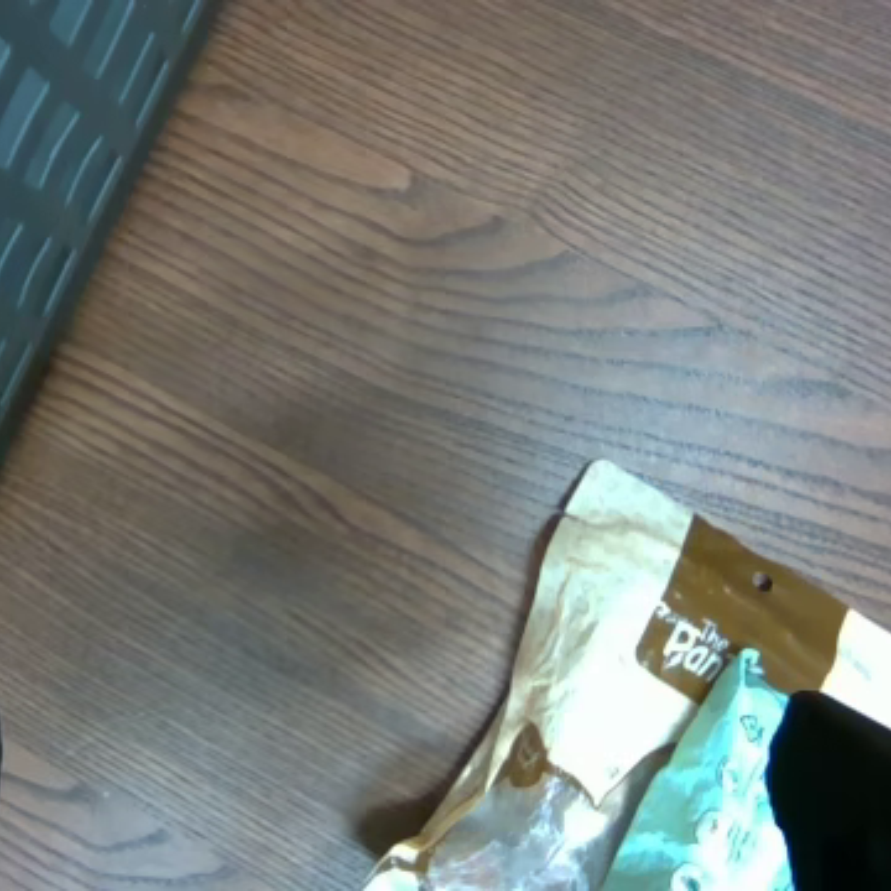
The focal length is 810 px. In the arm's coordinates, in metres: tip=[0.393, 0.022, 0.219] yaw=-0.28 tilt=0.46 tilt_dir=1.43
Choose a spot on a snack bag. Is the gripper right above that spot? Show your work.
Snack bag: pixel (659, 597)
Spot straight below the gripper: (405, 534)
Error right in the image: about 0.093 m
Error up in the image: about -0.018 m
Image right, in the arm's axes = (cos(yaw), sin(yaw)) = (cos(-0.28), sin(-0.28)) = (0.961, -0.276)
Image up, in the arm's axes = (-sin(yaw), cos(yaw)) = (0.276, 0.961)
Move = error right * image right + error up * image up = 0.093 * (0.961, -0.276) + (-0.018) * (0.276, 0.961) = (0.084, -0.043) m
New position = tip + move = (0.393, 0.022) + (0.084, -0.043) = (0.477, -0.021) m
Distance to move = sqrt(0.084^2 + (-0.043)^2) = 0.094 m
Lined up (within 0.02 m)? 0.094 >= 0.02, so no
